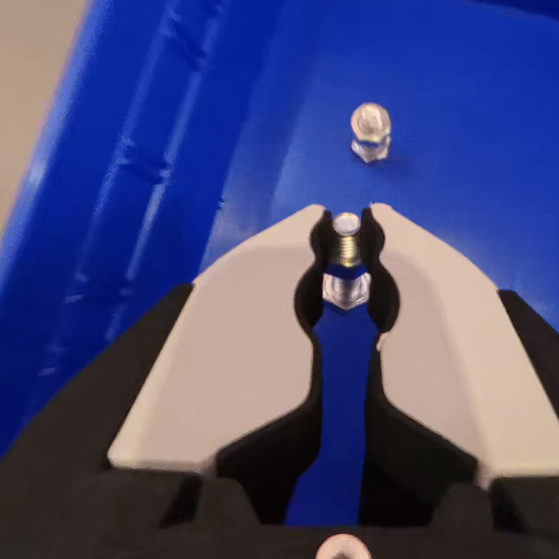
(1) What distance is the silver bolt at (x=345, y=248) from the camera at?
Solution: 12.8 cm
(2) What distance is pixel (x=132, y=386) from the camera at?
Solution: 7.9 cm
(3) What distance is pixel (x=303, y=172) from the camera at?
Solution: 22.2 cm
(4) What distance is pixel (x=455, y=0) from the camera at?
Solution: 21.1 cm
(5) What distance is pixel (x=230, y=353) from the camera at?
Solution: 8.3 cm
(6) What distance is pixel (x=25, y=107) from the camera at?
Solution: 25.8 cm
